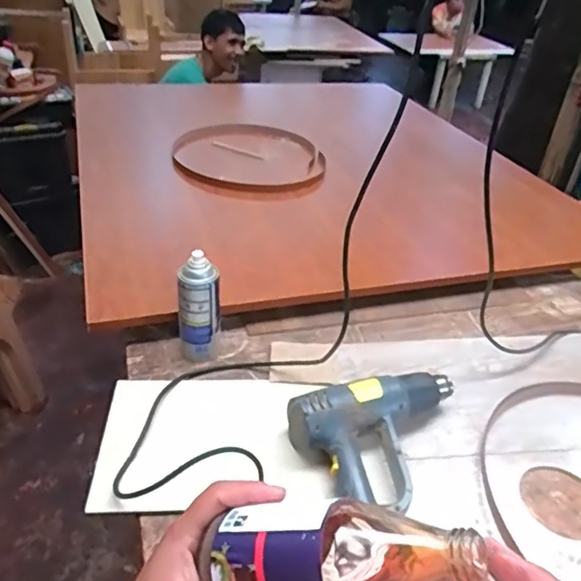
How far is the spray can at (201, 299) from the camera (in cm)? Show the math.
Edges: (198, 249), (199, 362)
Physical size ≈ 18.0 cm
Size in the image = √((199 − 198)² + (362 − 249)²) = 113 px
Focal length ≈ 550 px
Depth = focal length × physical size / size in the image = 550 × 18.0 / 113 = 87.6 cm
